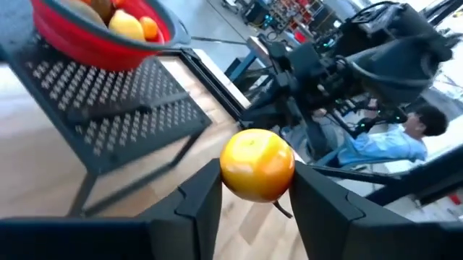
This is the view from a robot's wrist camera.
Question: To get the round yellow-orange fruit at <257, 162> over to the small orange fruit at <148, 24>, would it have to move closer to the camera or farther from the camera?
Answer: farther

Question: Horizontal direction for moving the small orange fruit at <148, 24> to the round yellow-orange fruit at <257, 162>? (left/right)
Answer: right

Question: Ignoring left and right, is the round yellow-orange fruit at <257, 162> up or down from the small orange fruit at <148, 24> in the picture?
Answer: down

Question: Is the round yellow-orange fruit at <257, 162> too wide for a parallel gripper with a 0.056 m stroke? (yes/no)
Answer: no

